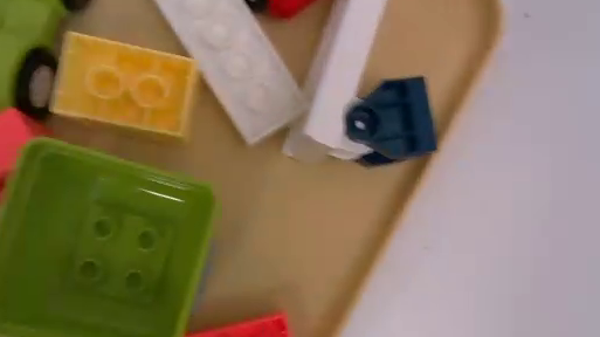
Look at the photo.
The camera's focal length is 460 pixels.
To grasp the yellow block near <126, 86>, what opening width is needed?
1) 3.3 cm
2) 0.4 cm
3) 1.6 cm
4) 0.8 cm
1
Which of the white plate near <218, 34> and the green bin near <91, 254> is at the front, depth-wise?
1) the white plate
2) the green bin
2
distance from camera to the yellow block near <126, 86>?
1) 17.5 cm
2) 10.8 cm
1
From the camera, how far is the tray near <273, 207>?
1) 20.6 cm
2) 32.8 cm
1
